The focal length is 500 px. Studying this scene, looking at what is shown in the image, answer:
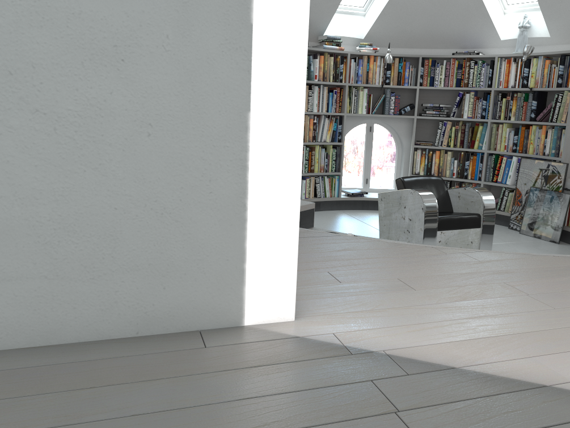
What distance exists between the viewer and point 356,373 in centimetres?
127

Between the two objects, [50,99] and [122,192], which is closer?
[50,99]

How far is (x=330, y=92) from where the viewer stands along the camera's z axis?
6393mm

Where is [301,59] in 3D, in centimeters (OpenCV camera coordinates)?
(5, -43, 140)

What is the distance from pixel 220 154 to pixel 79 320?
1.93 feet

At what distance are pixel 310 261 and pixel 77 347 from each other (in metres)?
1.06

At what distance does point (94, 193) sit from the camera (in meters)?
1.30

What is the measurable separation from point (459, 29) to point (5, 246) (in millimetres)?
6186

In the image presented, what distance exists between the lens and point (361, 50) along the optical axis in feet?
20.9

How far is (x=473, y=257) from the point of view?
91.9 inches

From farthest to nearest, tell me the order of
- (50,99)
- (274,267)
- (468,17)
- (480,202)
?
(468,17)
(480,202)
(274,267)
(50,99)

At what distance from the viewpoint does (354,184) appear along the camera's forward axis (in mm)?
33531

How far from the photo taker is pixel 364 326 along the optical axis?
60.9 inches

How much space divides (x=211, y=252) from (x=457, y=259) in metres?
1.31

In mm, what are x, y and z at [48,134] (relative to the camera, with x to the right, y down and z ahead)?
(-586, -198, 1239)

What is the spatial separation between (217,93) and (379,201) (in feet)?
12.4

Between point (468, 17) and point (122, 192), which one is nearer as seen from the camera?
point (122, 192)

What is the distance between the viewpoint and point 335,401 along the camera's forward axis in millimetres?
1155

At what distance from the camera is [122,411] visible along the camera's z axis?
1083mm

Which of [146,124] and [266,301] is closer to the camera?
[146,124]

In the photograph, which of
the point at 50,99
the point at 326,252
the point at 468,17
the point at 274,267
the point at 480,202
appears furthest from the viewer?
the point at 468,17

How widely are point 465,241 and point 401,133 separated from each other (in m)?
2.71

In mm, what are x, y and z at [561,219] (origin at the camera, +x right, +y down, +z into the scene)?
(2980, 57, 5426)
